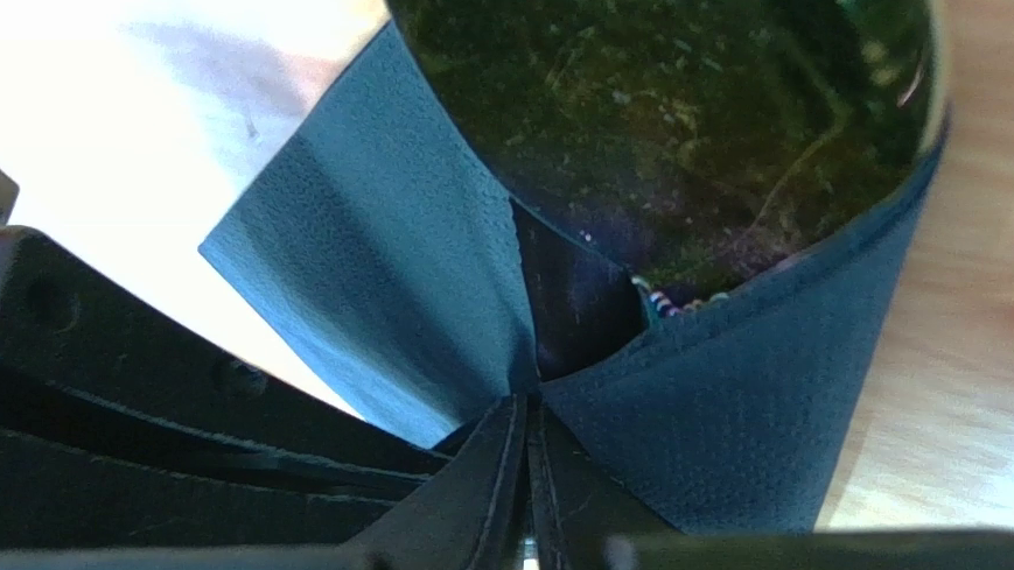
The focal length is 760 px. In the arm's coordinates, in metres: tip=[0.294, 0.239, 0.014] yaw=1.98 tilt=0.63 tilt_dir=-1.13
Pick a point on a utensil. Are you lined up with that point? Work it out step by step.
Utensil: at (657, 67)
Going straight down, the gripper lands at: (533, 410)
Gap right in the picture ≈ 0.019 m
Gap up in the picture ≈ 0.083 m
Picture right, in the arm's axes = (cos(yaw), sin(yaw)) = (cos(1.98), sin(1.98)) = (-0.398, 0.917)
Picture up, in the arm's axes = (-sin(yaw), cos(yaw)) = (-0.917, -0.398)
Move = gap right × picture right + gap up × picture up = 0.019 × (-0.398, 0.917) + 0.083 × (-0.917, -0.398) = (-0.084, -0.016) m
Goal = tip + move = (0.294, 0.239) + (-0.084, -0.016) = (0.210, 0.223) m
Length of the move = √((-0.084)² + (-0.016)²) = 0.086 m
Lined up (within 0.02 m)? 0.086 ≥ 0.02, so no
